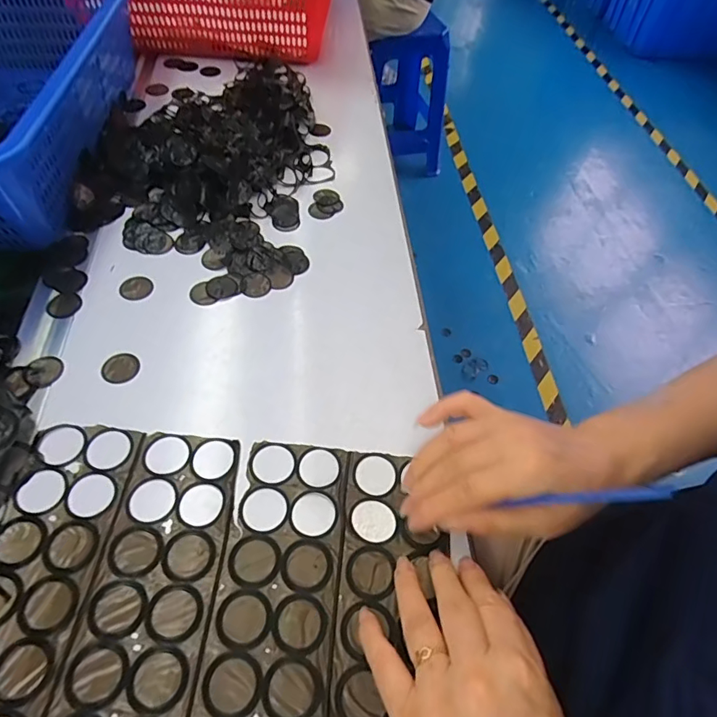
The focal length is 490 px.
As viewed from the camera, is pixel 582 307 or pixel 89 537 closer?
pixel 89 537

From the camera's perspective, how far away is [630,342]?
1.377 meters

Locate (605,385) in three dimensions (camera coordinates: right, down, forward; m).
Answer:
(0.641, 0.070, 1.269)

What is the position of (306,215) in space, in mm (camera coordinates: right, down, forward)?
(-54, -148, 504)

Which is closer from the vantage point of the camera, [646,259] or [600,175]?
[646,259]

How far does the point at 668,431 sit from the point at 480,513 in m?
0.136

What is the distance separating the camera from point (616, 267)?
1549mm

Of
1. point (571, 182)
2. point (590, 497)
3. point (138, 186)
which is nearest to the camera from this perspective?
point (590, 497)

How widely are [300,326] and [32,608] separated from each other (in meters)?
0.264

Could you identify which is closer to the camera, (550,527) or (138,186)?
(550,527)

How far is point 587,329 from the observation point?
4.618 feet

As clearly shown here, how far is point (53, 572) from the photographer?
0.299 meters

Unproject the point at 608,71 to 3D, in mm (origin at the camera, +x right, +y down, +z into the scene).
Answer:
(1195, -1375, 2334)

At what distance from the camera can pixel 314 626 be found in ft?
0.960

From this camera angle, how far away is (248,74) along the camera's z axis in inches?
25.66

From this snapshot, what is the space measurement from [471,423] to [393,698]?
6.34 inches

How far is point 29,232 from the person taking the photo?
0.427 m

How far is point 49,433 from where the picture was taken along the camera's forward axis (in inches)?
13.71

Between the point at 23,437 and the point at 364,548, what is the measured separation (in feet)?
0.859

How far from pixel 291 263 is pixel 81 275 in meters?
0.187

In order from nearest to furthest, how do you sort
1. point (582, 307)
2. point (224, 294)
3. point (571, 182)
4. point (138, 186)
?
1. point (224, 294)
2. point (138, 186)
3. point (582, 307)
4. point (571, 182)

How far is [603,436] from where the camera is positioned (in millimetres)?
319

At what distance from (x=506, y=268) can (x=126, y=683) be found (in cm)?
146.4
